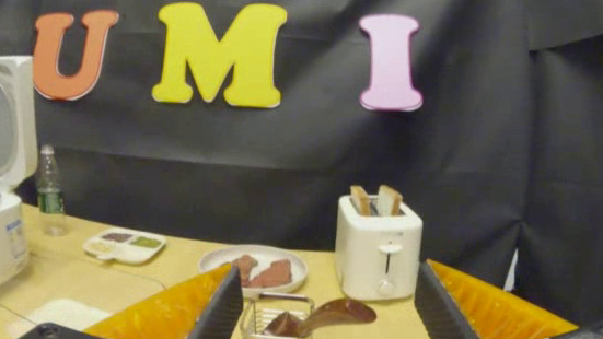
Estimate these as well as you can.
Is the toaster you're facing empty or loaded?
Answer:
It is loaded, with slices of bread sticking out of the top.
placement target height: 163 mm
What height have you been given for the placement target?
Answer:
163 mm
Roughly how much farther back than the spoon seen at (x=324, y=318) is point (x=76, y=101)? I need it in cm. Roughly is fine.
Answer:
51 centimetres
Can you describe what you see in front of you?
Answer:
Between your two orange gripper fingers is a light tabletop with a white toaster, a plate of reddish-brown food, a wire basket, a divided dish and a bottle, in front of a black backdrop with colourful letters.
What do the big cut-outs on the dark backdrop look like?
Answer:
They are large, single-coloured capital letters with pale edges.
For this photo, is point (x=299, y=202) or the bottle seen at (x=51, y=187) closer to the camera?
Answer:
the bottle seen at (x=51, y=187)
